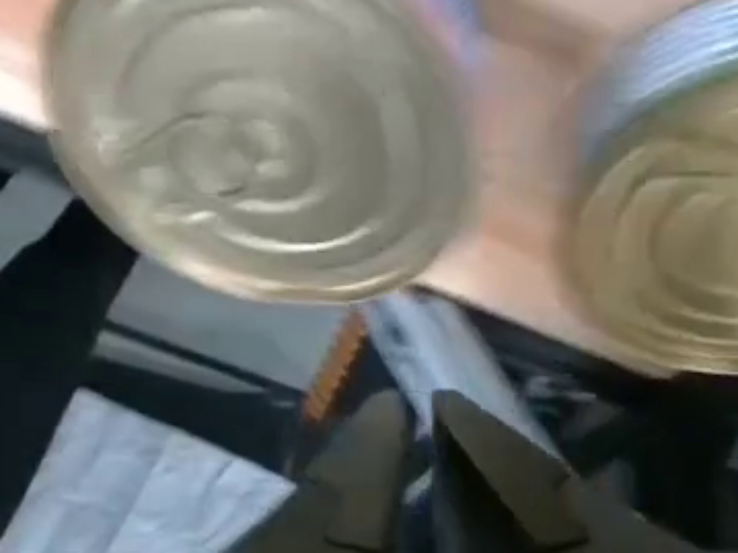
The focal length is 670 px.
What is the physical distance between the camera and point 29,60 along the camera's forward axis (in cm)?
17.8

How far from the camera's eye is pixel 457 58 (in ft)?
0.378

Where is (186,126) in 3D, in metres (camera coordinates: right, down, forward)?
(-0.037, -0.030, 0.134)

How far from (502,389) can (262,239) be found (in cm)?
9.0

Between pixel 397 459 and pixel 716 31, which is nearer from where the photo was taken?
pixel 397 459

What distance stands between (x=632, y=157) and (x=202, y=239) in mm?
95

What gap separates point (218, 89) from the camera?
0.414 ft

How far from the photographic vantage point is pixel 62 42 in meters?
0.123

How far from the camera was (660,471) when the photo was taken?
0.195 m

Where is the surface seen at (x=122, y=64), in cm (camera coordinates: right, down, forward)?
(-4.7, -4.0, 12.6)

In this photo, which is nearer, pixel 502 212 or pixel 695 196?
pixel 695 196

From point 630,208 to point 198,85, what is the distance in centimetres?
9.1

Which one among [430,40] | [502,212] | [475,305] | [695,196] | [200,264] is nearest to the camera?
[430,40]

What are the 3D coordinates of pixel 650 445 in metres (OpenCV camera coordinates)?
(0.086, 0.052, 0.202)

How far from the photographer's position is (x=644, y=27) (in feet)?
0.474

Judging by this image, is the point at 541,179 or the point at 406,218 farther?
the point at 541,179

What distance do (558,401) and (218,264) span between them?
0.127 m

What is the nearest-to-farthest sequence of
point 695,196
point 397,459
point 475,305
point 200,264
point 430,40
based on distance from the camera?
1. point 397,459
2. point 430,40
3. point 695,196
4. point 200,264
5. point 475,305

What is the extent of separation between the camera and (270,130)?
131 mm

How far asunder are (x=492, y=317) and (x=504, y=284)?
1.6 centimetres

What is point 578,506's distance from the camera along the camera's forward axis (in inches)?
2.59

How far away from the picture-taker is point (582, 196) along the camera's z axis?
140 mm

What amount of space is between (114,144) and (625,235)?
0.111m
